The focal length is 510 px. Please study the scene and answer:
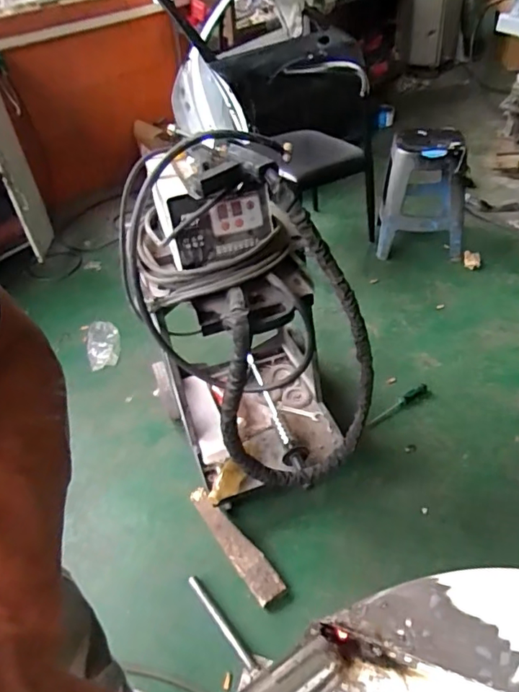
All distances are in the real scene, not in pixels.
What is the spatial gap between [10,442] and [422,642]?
250 millimetres

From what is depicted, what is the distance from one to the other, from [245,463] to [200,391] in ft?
1.482

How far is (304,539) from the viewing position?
1.331m

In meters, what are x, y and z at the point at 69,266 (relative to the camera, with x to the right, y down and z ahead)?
(-0.968, -0.403, 2.635)

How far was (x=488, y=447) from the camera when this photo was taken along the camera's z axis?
1515 mm

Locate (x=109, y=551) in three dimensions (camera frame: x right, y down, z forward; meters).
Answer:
(-0.394, 0.542, 1.348)

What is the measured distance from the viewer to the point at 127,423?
1735 millimetres

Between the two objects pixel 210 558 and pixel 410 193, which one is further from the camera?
pixel 410 193

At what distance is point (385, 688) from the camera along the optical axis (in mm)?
229

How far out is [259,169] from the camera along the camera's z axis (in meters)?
0.964

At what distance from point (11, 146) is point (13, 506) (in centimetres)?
242.9

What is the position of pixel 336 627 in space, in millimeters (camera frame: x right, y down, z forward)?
(37, 133, 239)

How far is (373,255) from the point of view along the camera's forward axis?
240.7 cm

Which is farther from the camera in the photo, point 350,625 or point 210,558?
point 210,558

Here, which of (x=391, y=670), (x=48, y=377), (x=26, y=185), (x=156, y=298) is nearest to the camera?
(x=391, y=670)

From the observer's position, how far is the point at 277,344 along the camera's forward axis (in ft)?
5.660

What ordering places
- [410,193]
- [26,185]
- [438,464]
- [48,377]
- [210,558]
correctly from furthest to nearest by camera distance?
[410,193]
[26,185]
[438,464]
[210,558]
[48,377]

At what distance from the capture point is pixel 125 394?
183.2 centimetres

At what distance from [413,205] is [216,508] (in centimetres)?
186.4

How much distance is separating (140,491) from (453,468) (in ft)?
2.954

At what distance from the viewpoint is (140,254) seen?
1218 mm

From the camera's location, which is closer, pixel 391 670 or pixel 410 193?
pixel 391 670

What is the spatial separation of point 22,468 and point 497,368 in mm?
1756
